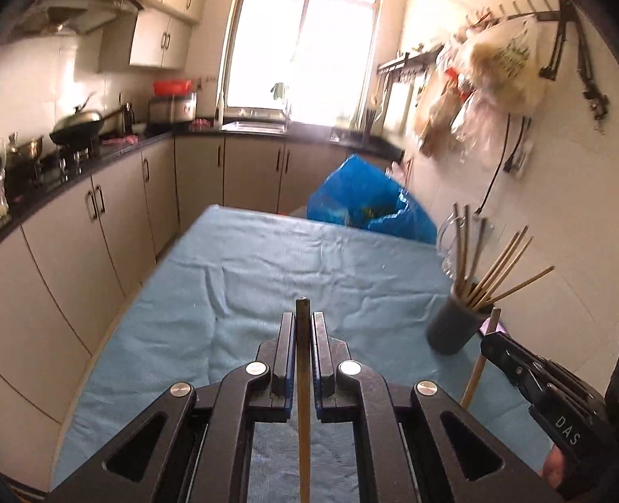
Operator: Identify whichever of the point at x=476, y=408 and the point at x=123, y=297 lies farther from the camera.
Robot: The point at x=123, y=297
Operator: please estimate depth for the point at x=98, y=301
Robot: 31 in
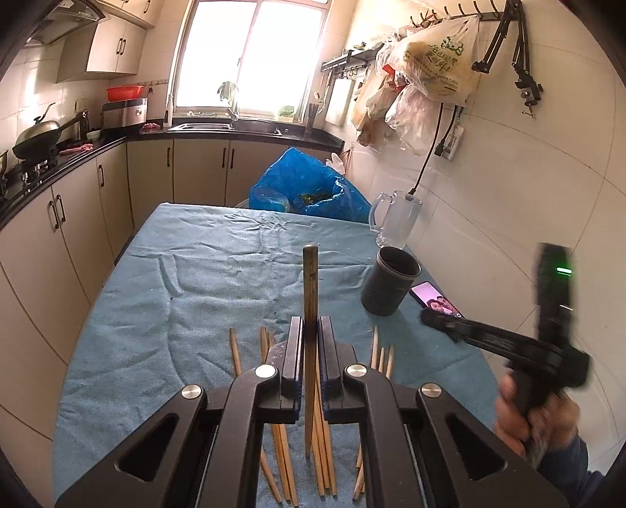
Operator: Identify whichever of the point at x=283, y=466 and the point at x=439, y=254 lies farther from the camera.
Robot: The point at x=439, y=254
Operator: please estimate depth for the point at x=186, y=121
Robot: 59 in
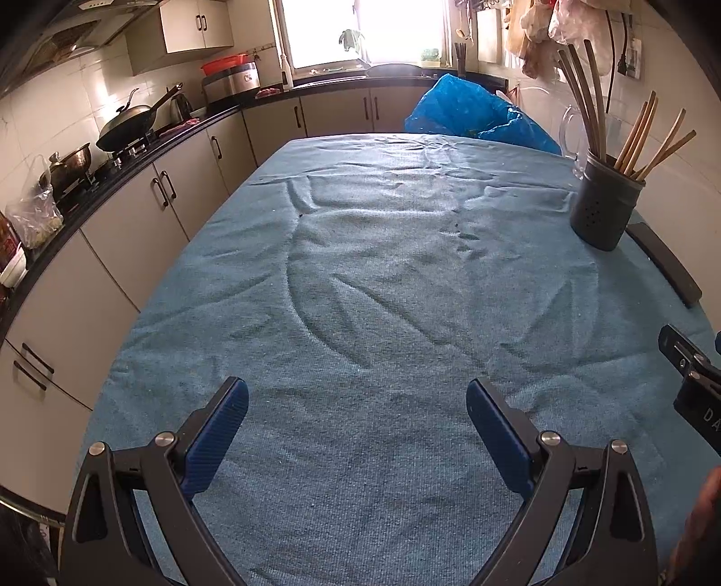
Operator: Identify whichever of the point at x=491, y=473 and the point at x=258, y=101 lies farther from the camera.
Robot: The point at x=258, y=101
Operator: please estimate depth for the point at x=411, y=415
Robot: 6 in
